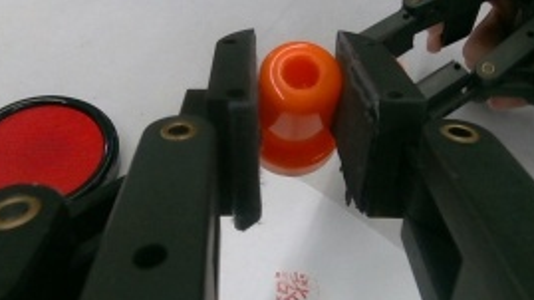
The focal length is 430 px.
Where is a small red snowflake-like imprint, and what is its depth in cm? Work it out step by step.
Pixel: (296, 289)
Endpoints: (276, 293), (316, 293)
Span in the image = 316 − 276 = 40 px
Physical span ≈ 1.8 cm
Depth = focal length × physical span ÷ span in the image = 430 × 1.8 ÷ 40 = 19.4 cm
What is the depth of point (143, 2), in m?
0.299
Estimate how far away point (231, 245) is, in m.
0.198
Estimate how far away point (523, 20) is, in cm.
21.7
